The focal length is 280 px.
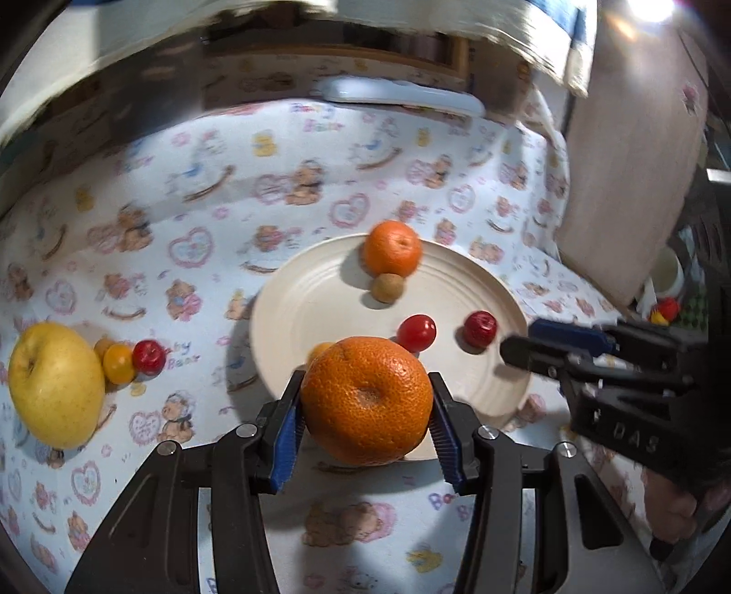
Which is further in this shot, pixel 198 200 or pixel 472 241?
pixel 472 241

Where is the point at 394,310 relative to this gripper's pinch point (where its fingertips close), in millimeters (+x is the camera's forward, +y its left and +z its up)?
(82, -23, 31)

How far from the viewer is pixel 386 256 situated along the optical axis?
0.700ft

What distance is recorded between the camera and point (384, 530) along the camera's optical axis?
10.9cm

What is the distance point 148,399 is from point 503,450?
20.4cm

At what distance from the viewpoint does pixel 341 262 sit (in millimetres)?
241

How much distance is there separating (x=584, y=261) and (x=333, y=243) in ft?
1.190

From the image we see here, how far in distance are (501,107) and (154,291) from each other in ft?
1.303

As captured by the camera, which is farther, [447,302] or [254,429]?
[447,302]

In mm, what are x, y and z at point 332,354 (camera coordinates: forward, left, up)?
(97, 11, -17)

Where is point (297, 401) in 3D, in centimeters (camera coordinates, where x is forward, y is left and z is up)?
(9.4, 2.4, -3.4)

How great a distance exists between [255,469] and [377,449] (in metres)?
0.039

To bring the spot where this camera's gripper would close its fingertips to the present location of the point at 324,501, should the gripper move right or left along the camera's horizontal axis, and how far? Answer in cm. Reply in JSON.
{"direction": "left", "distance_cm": 2.0}

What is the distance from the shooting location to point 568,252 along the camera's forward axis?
1.117 ft

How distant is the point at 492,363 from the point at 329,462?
5.10 inches

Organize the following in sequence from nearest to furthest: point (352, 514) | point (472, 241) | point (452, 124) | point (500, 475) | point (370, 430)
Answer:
point (500, 475) → point (370, 430) → point (352, 514) → point (452, 124) → point (472, 241)

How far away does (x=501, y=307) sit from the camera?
210 mm

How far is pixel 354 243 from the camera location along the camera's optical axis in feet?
0.802

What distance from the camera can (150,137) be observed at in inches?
4.43

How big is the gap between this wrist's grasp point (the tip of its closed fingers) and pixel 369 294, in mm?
104

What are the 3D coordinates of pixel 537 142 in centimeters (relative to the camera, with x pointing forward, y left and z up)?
(27.1, -22.7, 21.3)

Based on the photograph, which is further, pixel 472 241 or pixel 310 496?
pixel 472 241

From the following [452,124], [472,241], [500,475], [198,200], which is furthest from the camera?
[472,241]

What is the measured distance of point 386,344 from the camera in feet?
0.321

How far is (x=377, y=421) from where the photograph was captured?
3.25 inches

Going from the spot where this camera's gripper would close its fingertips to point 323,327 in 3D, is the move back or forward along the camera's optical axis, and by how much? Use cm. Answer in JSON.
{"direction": "forward", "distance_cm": 6.5}

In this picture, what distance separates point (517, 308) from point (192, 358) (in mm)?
247
